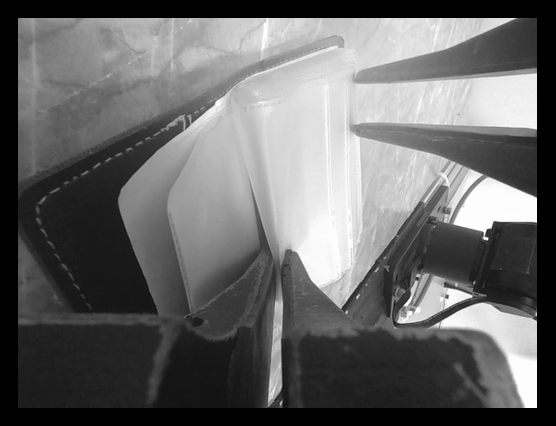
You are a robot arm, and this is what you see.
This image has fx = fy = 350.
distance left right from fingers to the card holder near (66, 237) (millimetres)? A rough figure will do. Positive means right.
-50

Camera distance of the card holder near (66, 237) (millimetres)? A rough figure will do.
86

